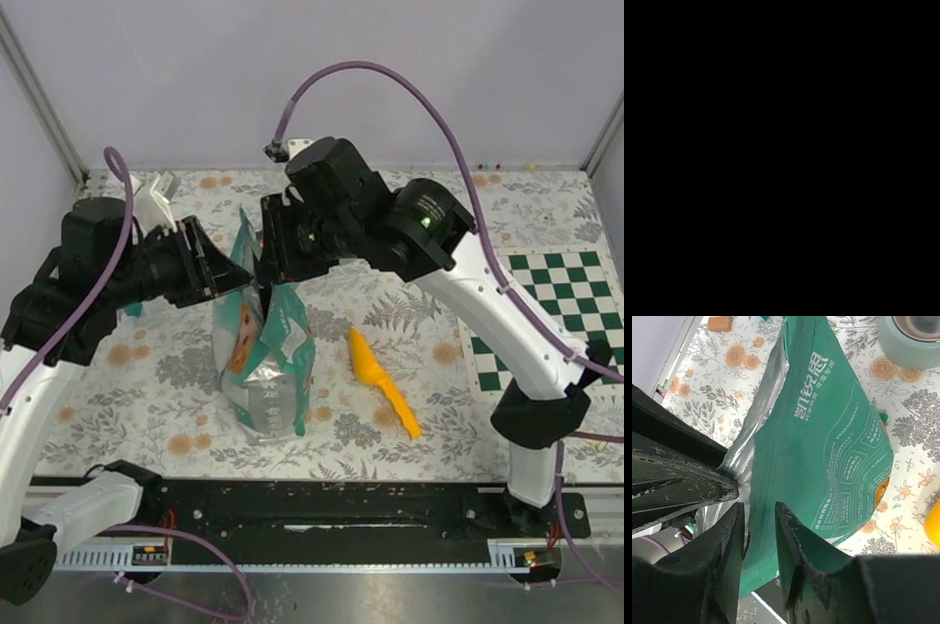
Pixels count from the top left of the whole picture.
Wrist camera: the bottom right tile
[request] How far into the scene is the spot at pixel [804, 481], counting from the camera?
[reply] 18.3 cm.
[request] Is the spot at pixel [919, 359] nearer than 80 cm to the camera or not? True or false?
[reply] True.
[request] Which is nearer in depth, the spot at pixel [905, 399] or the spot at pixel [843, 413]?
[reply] The spot at pixel [843, 413].
